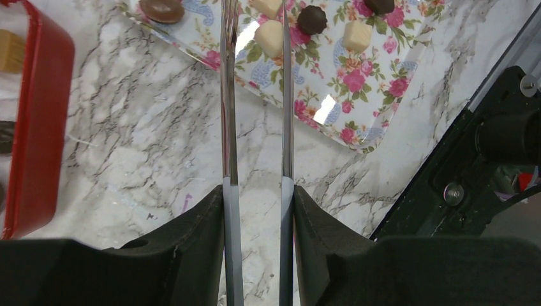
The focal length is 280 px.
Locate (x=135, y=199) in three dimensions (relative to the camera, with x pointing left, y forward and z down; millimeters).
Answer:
(131, 262, 42)

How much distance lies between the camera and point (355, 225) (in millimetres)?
320

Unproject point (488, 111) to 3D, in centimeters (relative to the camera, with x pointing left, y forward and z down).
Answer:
(-27.3, 34.7, -5.6)

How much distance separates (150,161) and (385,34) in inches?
11.39

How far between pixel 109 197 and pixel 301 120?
0.651 ft

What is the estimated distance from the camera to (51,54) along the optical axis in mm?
211

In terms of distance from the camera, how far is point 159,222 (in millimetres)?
269

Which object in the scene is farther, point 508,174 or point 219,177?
point 508,174

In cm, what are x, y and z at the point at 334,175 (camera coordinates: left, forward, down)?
(-6.9, 31.1, 2.2)

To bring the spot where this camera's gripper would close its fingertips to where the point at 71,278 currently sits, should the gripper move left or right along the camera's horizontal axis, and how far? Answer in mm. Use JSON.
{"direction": "left", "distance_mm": 19}

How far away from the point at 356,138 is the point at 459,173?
14.9 cm

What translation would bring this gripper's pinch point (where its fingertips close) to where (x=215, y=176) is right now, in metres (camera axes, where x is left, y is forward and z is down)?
(0.050, 0.130, 0.001)

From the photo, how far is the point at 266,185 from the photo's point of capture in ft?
0.959

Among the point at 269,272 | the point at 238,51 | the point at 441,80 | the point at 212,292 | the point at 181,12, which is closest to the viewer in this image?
the point at 212,292

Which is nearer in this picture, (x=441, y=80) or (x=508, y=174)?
(x=441, y=80)

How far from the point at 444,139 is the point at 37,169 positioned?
1.385 feet

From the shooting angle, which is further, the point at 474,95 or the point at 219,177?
the point at 474,95

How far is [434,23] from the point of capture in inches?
12.43

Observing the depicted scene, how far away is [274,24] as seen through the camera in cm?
26.5

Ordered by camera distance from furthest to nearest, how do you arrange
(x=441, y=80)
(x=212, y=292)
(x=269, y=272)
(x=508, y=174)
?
(x=508, y=174) > (x=441, y=80) > (x=269, y=272) > (x=212, y=292)

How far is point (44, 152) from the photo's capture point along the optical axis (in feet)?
0.718

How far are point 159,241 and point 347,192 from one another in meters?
0.267

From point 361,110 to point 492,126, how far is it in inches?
6.45

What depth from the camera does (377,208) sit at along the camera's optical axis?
32.5 centimetres

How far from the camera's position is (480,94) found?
35.3cm

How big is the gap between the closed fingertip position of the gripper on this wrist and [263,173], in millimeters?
142

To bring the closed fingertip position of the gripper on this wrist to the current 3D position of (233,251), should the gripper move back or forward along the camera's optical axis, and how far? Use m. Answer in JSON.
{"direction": "back", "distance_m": 0.026}
